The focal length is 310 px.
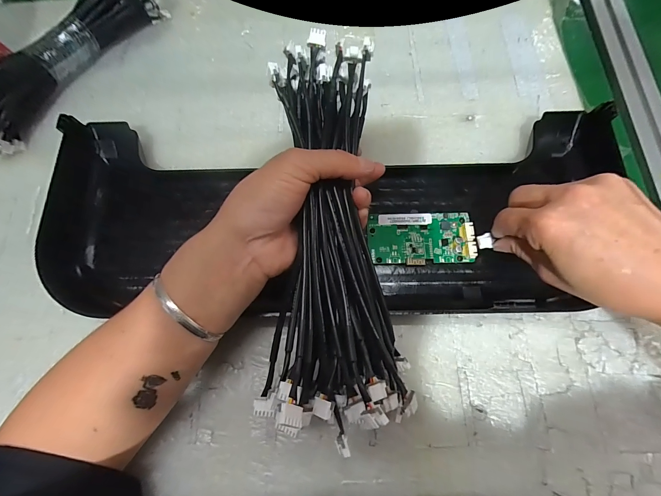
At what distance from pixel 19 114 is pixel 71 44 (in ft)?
0.310

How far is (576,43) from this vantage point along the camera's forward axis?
1.211 ft

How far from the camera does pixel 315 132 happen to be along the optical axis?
216 mm

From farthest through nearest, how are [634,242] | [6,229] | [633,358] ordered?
[6,229], [633,358], [634,242]

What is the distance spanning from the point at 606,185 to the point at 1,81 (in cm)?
52.3

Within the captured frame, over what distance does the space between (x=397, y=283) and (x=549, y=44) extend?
34.7 centimetres

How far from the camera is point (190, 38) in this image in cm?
38.0

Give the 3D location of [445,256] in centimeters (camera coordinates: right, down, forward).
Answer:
(10.3, 0.8, 28.0)

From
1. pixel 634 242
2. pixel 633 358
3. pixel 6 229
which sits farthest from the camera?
pixel 6 229

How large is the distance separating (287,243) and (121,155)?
0.791 ft

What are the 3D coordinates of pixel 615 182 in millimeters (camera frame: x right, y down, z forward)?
(173, -40, 189)

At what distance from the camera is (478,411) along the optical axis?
248 millimetres

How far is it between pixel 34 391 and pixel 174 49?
0.378 metres

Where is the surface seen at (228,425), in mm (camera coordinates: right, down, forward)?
(-82, 142, 250)

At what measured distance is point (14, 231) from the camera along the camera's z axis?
11.75 inches

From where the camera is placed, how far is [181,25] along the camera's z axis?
386 mm

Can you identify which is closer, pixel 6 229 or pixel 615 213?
pixel 615 213

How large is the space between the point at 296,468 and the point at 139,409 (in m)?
0.124

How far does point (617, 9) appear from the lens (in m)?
0.383

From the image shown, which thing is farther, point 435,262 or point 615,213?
point 435,262

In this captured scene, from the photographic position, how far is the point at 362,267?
210mm

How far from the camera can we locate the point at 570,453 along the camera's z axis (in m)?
0.238
